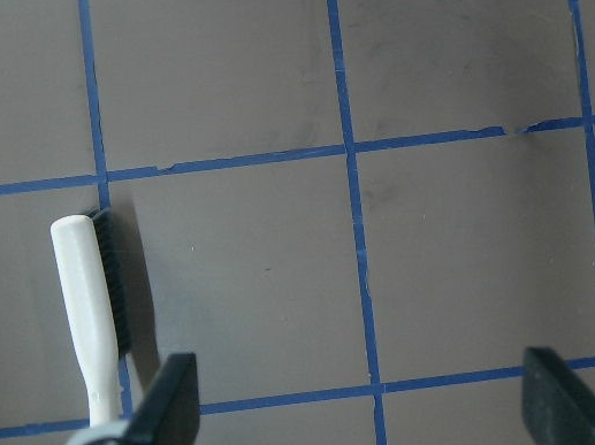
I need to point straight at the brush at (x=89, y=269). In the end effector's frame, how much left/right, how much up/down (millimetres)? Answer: Move the gripper 215 mm left and 59 mm down.
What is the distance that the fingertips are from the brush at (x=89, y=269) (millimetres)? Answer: I estimate 380 mm.
